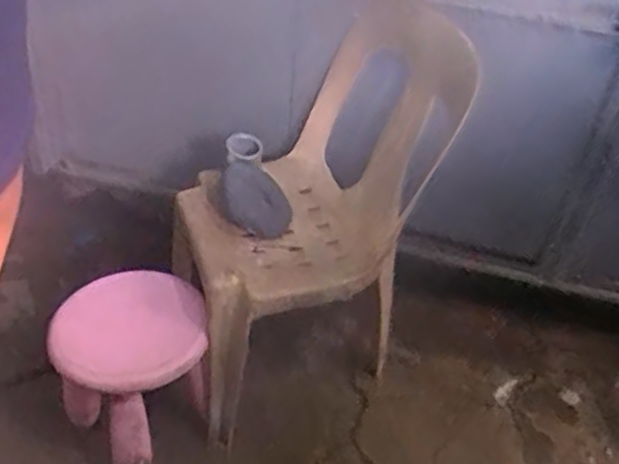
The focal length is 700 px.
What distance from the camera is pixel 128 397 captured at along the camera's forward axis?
120.0cm

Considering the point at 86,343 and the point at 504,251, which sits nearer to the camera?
the point at 86,343

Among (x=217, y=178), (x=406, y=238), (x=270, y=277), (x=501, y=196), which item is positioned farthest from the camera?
(x=406, y=238)

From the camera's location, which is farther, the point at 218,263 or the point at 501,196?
the point at 501,196

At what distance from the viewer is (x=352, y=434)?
59.50 inches

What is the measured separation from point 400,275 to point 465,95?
0.68 meters

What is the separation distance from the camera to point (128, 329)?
1272 millimetres

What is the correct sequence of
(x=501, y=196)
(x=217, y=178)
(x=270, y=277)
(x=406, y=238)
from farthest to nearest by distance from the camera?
(x=406, y=238) > (x=501, y=196) > (x=217, y=178) > (x=270, y=277)

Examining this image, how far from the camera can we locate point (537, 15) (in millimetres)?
1196

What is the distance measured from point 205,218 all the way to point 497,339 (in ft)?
2.62

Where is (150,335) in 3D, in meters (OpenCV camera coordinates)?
(-0.284, 0.186, 1.260)

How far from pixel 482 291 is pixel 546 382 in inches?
13.98

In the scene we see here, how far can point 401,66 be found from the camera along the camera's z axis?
4.208 feet

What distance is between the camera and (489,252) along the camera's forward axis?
5.317ft

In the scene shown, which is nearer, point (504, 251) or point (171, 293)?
point (171, 293)

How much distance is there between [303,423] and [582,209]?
0.73 metres

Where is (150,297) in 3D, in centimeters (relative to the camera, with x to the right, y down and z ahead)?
(-30.0, 12.4, 133.1)

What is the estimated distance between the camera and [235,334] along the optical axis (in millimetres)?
1235

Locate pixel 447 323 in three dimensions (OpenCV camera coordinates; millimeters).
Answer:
(335, 221, 1701)

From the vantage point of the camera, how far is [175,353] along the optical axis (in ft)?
4.03

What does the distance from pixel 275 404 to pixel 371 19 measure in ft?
2.67

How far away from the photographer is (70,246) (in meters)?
1.72

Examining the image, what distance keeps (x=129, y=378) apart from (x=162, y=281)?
238 mm
